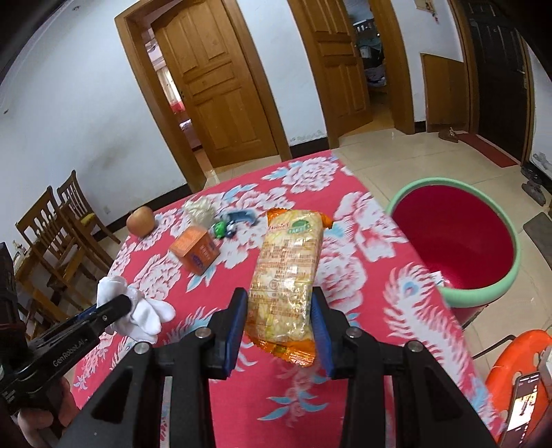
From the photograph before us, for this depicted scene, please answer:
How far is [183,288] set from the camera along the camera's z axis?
0.27 m

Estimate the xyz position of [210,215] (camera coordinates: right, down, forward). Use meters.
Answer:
(-0.104, -0.039, 0.323)

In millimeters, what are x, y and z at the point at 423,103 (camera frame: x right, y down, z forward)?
(1470, -1365, 1408)

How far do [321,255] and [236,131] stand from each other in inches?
77.91

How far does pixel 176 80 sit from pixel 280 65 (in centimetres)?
109.1

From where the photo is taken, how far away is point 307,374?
15.3 cm

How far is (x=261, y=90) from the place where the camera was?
4.446 feet

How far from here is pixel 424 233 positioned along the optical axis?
0.36m

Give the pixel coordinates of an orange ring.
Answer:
[518, 365]

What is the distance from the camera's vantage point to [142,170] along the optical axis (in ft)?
5.38

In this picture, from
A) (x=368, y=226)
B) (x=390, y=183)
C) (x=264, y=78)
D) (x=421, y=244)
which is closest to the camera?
(x=368, y=226)

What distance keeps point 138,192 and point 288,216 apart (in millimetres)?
2203

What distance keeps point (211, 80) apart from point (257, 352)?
6.941 ft

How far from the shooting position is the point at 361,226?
256 millimetres

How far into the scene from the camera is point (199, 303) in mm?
242

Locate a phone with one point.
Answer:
[524,407]

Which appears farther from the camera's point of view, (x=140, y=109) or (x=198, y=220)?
(x=140, y=109)

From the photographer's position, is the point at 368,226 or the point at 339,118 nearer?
the point at 368,226

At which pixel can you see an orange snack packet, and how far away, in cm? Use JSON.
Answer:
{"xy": [286, 272], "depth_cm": 11.8}

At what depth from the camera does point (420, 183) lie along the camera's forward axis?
1.001 feet
